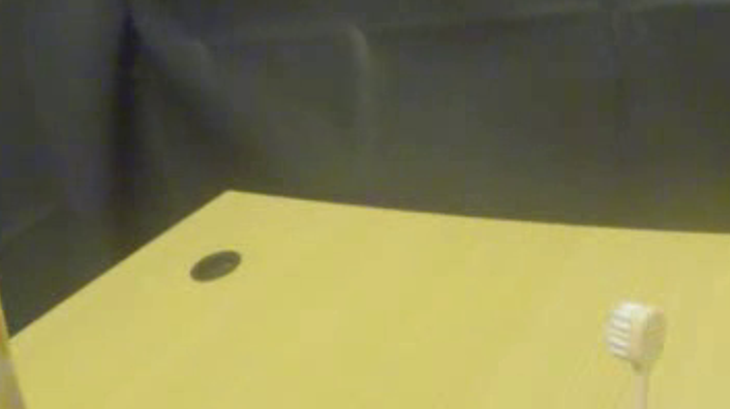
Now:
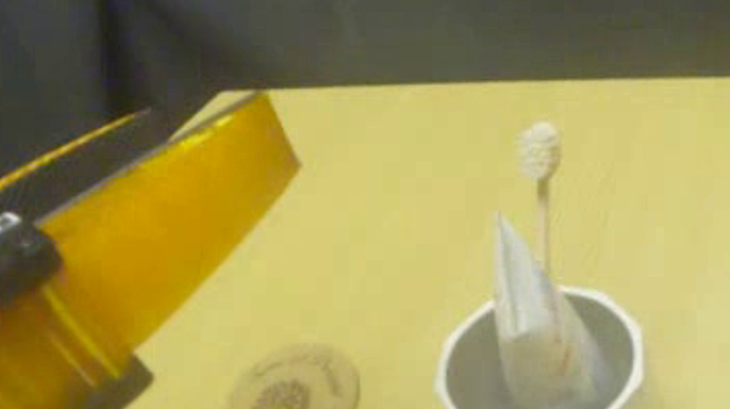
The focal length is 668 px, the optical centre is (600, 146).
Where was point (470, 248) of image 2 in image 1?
[479, 400]
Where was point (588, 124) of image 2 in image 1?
[617, 273]
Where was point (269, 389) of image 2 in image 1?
out of view
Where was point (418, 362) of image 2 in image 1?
out of view
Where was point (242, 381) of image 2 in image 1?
out of view
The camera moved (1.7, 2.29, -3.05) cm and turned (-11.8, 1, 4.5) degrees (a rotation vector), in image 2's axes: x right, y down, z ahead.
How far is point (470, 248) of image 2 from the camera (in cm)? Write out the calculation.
Same point in image 1: (479, 400)
Lens distortion: too large to triangulate
Depth by eye: about 42.9 cm
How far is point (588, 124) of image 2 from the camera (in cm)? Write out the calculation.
Same point in image 1: (617, 273)
Lens distortion: too large to triangulate
Depth by eye: about 53.6 cm
